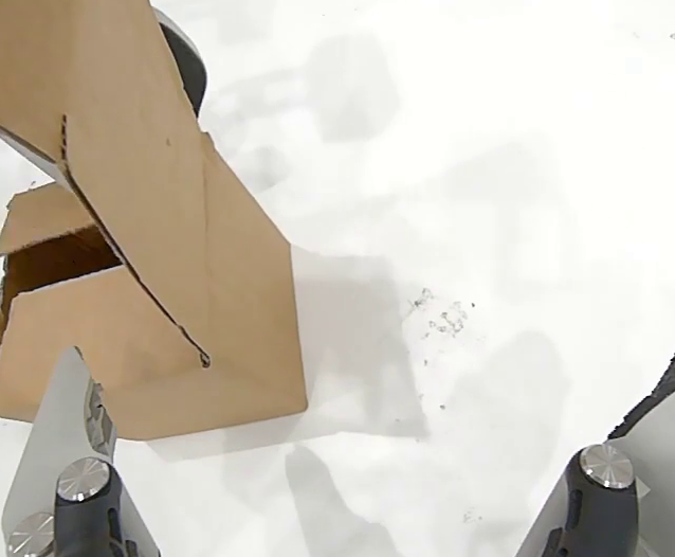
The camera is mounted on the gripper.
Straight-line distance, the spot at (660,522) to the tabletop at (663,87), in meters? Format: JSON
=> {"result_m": 0.208}
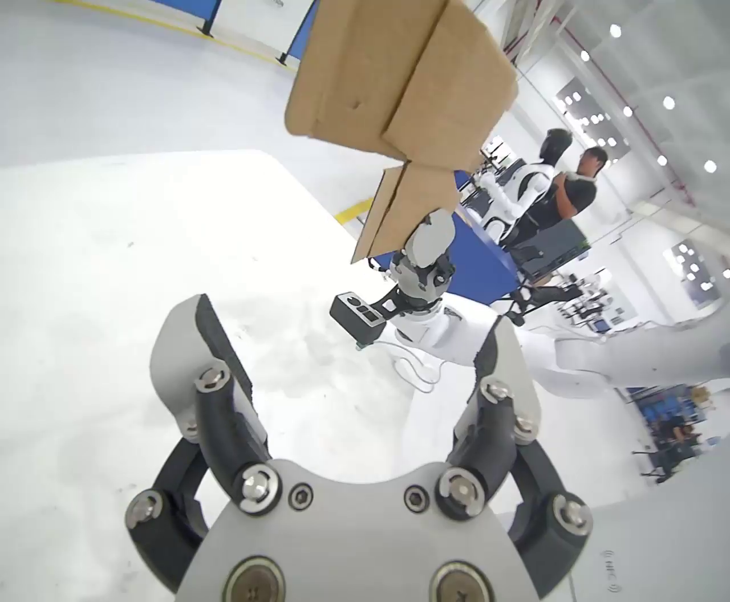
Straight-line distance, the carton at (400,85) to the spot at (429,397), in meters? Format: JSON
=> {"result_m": 0.500}
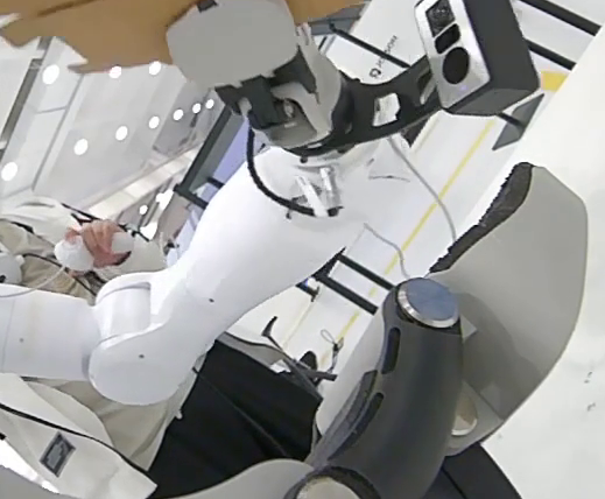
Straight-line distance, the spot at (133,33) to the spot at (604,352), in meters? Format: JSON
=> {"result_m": 0.319}
